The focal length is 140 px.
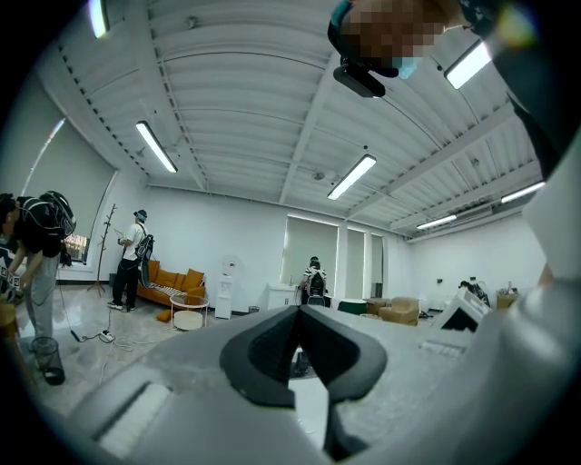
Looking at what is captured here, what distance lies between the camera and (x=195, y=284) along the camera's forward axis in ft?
7.276

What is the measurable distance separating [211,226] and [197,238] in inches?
15.21

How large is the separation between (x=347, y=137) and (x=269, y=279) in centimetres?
280.8

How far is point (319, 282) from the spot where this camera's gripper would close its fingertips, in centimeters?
222.6

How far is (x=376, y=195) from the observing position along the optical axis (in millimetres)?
2462

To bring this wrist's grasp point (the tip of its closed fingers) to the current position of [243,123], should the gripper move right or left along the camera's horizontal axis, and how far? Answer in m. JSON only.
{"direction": "left", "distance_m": 0.631}

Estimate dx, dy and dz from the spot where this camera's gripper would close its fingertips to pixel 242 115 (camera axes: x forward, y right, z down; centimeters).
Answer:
(113.1, -61.1, -147.4)

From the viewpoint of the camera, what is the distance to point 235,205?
2902 millimetres

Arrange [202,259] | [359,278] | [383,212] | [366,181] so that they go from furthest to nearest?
[359,278]
[383,212]
[202,259]
[366,181]

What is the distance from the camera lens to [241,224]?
112.37 inches

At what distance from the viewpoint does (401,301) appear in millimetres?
2122

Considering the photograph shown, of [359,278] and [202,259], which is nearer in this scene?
[202,259]

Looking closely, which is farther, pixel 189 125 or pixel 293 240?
pixel 293 240

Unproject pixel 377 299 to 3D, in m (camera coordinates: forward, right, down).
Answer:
(2.693, 1.909, 1.451)

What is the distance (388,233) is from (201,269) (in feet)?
17.132

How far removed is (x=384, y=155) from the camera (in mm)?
1559

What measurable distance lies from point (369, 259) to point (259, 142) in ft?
12.242

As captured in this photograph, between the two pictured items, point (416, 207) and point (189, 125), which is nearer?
point (189, 125)

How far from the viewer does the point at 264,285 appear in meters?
2.726

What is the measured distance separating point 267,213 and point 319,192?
1249mm

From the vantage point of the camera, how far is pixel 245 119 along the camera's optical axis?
50.94 inches

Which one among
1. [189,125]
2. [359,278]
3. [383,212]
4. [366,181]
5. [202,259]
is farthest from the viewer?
[359,278]

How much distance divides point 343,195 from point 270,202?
1653 mm

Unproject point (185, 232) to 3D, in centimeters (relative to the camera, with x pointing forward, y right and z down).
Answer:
(248.7, -233.3, -7.1)

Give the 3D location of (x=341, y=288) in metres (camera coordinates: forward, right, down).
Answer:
(3.200, 1.196, 1.310)

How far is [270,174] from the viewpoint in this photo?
7.695 ft

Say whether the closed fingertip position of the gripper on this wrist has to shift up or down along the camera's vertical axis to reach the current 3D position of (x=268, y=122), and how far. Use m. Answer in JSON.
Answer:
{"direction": "up", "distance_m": 1.419}
